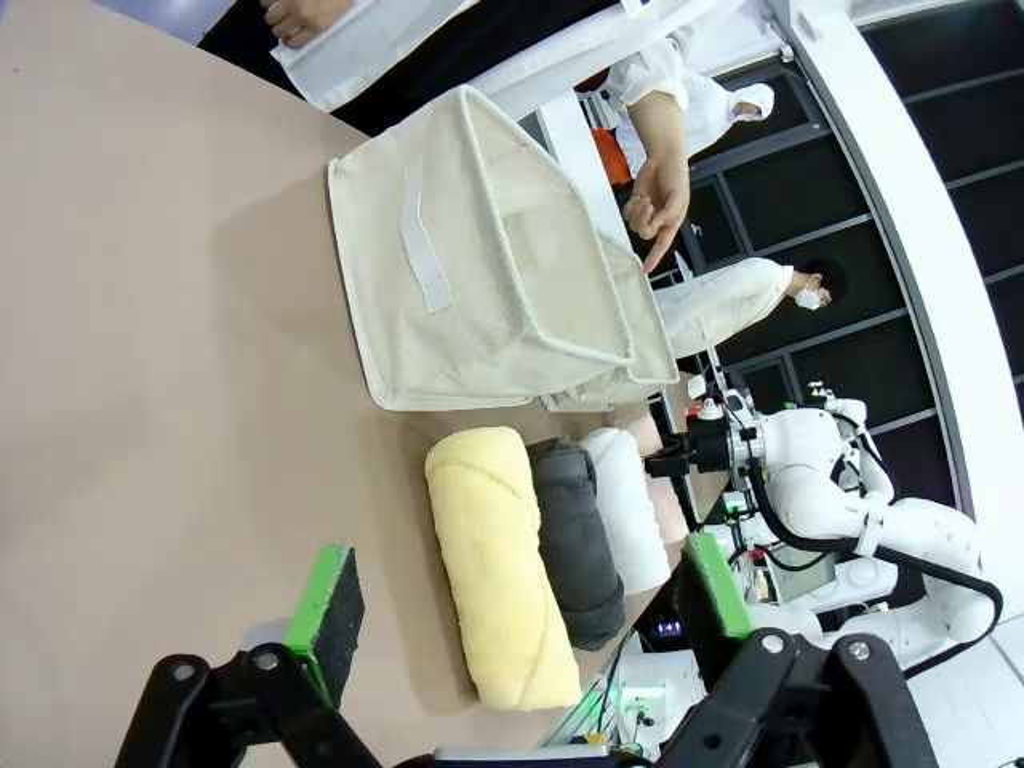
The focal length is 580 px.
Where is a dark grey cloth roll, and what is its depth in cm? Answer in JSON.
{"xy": [581, 544], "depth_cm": 52.8}
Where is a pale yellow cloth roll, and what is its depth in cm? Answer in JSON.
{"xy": [495, 584], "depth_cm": 39.6}
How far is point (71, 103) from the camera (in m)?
0.231
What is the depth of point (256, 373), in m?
0.326
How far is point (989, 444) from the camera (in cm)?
324.1
